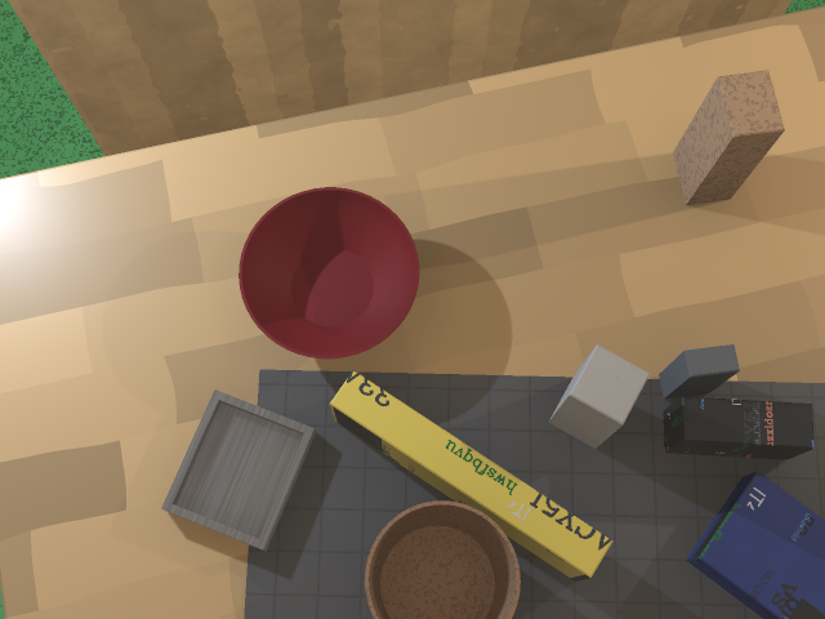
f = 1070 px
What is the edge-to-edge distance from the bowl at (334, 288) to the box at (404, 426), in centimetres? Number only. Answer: 1.1
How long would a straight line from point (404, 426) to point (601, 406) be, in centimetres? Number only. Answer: 10.1
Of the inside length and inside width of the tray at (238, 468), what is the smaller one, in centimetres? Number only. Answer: 5.1
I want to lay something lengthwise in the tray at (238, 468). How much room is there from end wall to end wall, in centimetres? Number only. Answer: 6.1
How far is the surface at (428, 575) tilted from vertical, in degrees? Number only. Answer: 90
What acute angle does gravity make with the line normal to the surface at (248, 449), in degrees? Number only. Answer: 0
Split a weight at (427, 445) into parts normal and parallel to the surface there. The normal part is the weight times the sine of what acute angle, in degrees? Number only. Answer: 90
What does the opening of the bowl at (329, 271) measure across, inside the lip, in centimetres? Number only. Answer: 9.7
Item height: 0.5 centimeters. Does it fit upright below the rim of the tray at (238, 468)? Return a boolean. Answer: true
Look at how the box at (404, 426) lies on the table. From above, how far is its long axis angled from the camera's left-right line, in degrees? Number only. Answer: 34
